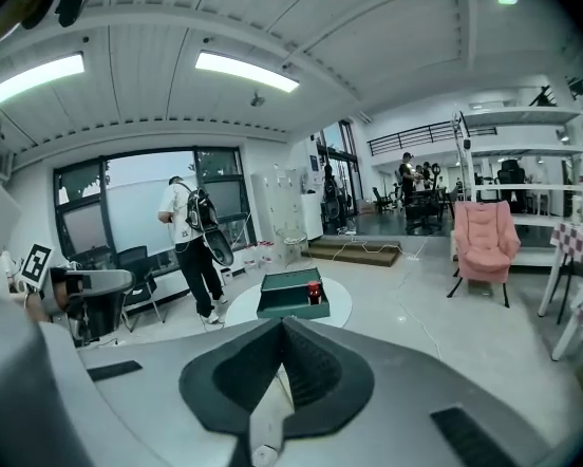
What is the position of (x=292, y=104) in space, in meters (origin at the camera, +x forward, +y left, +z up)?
(2.490, -0.032, 2.393)

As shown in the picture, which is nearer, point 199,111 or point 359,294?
point 359,294

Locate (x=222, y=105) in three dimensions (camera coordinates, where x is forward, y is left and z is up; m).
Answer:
(2.079, 1.108, 2.125)

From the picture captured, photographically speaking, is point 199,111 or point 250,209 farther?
point 250,209

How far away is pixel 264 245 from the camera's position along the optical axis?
9.487ft

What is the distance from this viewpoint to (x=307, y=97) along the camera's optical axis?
7.701 ft

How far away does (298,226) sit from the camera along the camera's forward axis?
3.40m

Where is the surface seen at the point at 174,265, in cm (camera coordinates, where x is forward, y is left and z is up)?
(243.1, 210.5, -57.4)

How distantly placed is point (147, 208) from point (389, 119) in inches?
324.05

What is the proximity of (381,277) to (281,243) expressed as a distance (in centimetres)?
182.5

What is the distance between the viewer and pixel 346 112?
8.464ft

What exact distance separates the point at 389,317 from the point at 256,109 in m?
3.60

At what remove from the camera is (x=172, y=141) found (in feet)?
7.20

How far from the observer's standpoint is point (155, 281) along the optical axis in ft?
6.59

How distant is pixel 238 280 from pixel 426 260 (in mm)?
3076

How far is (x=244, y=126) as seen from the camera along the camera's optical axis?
2923 mm

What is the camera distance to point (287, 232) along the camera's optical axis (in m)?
3.12

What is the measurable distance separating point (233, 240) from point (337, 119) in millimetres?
3261

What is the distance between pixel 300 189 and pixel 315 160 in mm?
1704

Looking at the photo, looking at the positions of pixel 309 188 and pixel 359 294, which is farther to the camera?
pixel 309 188

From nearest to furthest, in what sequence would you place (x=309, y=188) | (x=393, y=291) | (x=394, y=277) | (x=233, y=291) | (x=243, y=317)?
(x=243, y=317)
(x=393, y=291)
(x=394, y=277)
(x=233, y=291)
(x=309, y=188)

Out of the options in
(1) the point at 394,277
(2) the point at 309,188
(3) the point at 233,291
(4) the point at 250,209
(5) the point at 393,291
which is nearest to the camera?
(5) the point at 393,291

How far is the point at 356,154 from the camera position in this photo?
21.872ft
